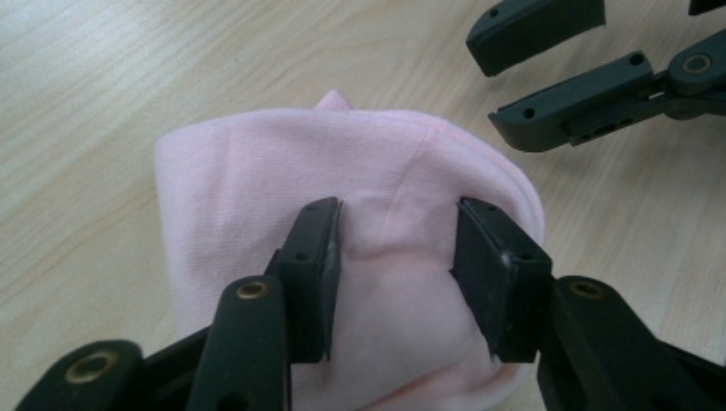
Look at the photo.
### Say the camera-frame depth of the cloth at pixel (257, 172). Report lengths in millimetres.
89 millimetres

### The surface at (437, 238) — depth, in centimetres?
9.8 centimetres

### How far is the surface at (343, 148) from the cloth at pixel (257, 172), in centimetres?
2.2 centimetres

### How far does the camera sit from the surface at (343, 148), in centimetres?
9.3 centimetres

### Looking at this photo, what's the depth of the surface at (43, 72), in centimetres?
14.0 centimetres

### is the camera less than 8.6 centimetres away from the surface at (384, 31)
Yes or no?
no

